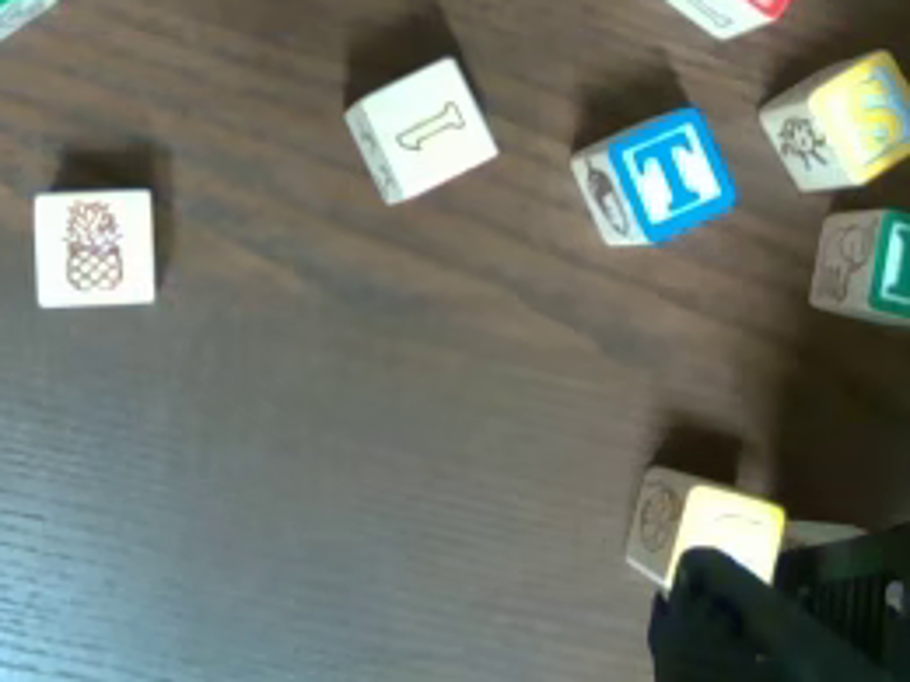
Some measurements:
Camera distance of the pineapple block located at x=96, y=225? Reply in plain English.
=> 298 mm or so.
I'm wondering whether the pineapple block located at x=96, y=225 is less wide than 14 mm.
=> no
